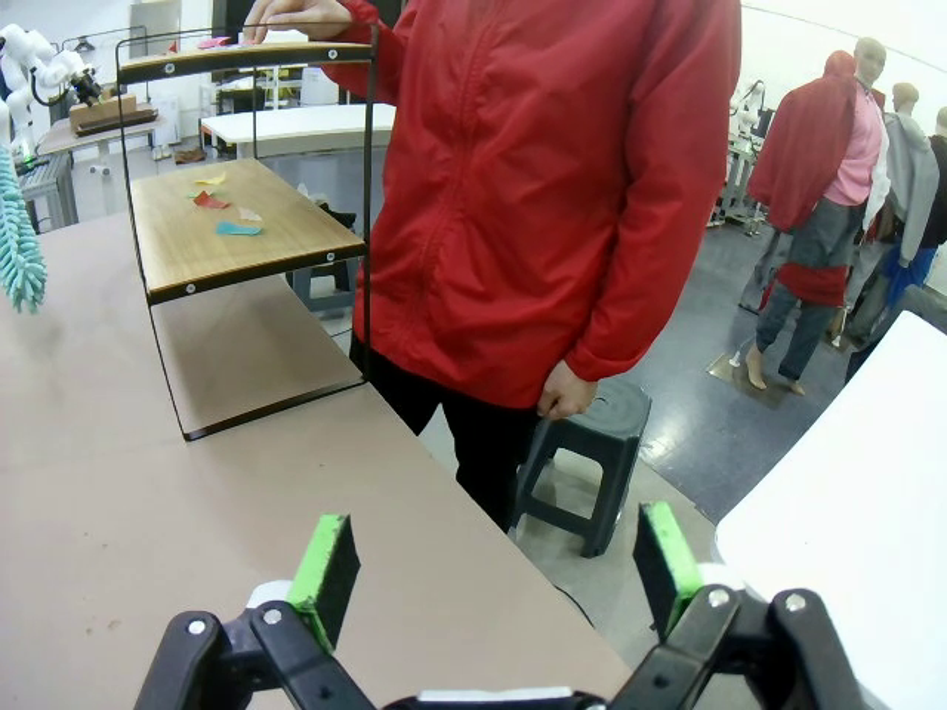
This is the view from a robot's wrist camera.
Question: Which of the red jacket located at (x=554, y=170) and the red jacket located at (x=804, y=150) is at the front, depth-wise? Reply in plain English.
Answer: Between the red jacket located at (x=554, y=170) and the red jacket located at (x=804, y=150), the lens is nearest to the red jacket located at (x=554, y=170).

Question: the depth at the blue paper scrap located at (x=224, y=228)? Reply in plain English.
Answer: The camera depth at the blue paper scrap located at (x=224, y=228) is 48.0cm.

